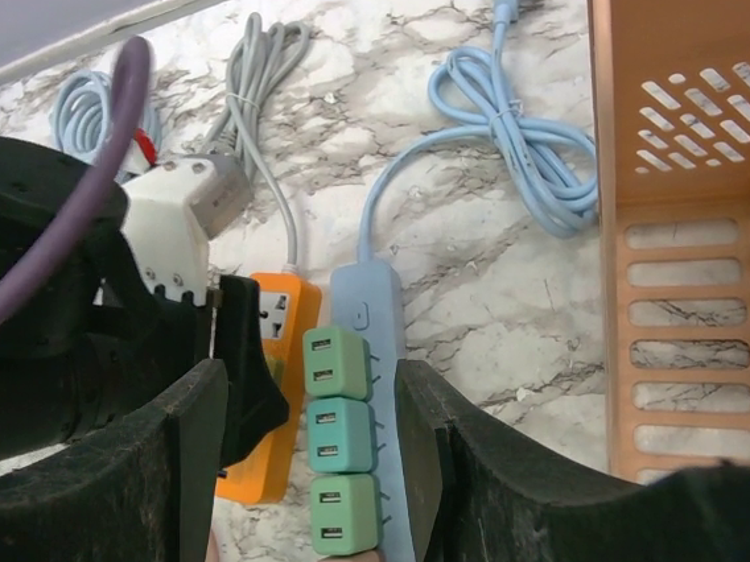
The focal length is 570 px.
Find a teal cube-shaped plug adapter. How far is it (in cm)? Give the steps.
Pixel: (340, 416)
Edges: (339, 397), (342, 472)
Apparent span = √((342 - 339)² + (472 - 397)²) = 75 px
Actual span ≈ 4.0 cm
Depth = focal length × actual span / apparent span = 570 × 4.0 / 75 = 30.4 cm
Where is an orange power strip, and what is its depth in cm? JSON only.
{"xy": [254, 480], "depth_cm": 37.6}
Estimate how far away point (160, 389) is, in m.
0.268
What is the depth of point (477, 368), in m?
0.365
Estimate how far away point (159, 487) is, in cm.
8.9
